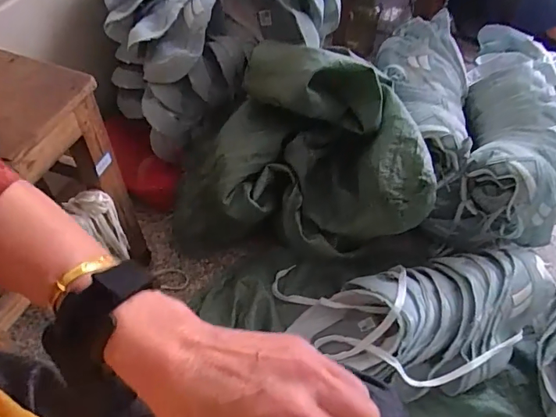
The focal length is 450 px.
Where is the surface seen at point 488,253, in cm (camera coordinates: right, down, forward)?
(38.0, 8.1, 82.1)

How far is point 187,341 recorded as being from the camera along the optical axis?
259 mm

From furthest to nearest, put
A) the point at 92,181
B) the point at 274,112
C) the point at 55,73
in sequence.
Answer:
the point at 274,112, the point at 92,181, the point at 55,73

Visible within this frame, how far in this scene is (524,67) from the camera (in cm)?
90.8

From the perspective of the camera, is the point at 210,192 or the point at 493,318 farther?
the point at 210,192

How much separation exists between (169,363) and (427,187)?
0.524 metres

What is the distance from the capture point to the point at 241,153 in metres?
0.848

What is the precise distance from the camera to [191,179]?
94.7 cm

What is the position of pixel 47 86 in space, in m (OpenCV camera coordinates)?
(-0.302, -0.160, 0.594)

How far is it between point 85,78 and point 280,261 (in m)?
0.487

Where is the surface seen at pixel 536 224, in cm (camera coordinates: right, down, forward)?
(46.6, 2.9, 82.1)

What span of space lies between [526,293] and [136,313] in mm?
710

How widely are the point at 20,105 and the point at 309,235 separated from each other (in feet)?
1.644

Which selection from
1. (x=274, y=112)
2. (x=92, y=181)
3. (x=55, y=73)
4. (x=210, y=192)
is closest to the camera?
(x=55, y=73)

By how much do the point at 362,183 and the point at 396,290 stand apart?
195 millimetres

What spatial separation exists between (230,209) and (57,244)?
553 mm

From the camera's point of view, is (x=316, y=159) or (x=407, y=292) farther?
(x=316, y=159)

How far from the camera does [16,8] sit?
1.118 meters

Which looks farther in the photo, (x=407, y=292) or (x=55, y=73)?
(x=407, y=292)

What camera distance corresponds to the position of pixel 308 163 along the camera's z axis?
847mm

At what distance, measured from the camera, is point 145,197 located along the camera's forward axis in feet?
3.381

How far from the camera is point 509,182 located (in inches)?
29.93

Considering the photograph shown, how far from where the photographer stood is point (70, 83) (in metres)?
0.595
